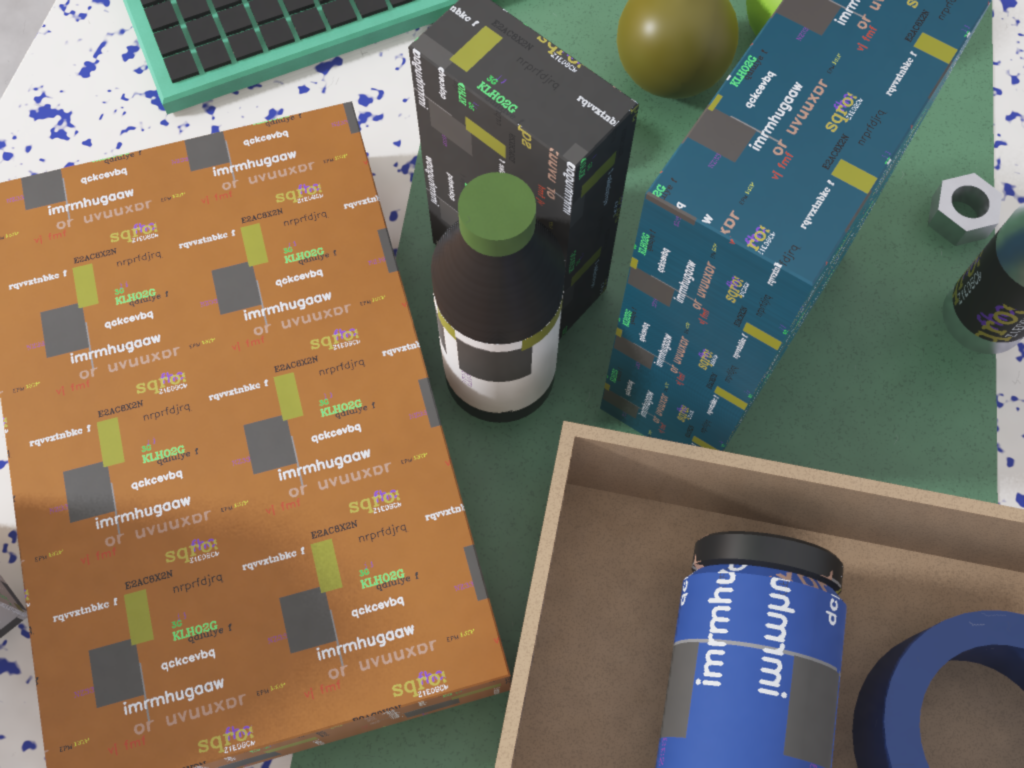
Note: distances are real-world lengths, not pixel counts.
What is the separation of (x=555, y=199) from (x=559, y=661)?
215mm

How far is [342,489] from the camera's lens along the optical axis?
0.513 meters

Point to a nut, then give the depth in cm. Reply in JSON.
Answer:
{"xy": [968, 195], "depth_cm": 62.2}

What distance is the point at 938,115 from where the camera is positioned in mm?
651

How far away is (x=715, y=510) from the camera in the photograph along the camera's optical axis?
1.830ft

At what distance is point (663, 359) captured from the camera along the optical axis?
0.489m

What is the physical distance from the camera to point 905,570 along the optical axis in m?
0.550

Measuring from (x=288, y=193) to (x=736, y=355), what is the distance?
0.249 metres

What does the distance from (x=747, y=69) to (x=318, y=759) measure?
1.153 feet

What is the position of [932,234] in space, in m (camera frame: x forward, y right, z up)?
(0.622, 0.230, 0.082)

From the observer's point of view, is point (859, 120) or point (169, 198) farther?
point (169, 198)

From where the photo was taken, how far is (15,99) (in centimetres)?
65.4

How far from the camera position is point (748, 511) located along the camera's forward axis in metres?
0.548

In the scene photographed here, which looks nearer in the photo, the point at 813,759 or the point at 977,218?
the point at 813,759

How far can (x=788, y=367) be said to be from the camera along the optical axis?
59.3 centimetres

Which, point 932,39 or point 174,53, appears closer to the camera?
point 932,39

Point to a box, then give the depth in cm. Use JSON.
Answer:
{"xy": [524, 132], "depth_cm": 45.0}

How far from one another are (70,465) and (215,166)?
0.166 m

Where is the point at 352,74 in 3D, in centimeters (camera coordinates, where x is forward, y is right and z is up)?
(66.1, -9.3, 18.0)
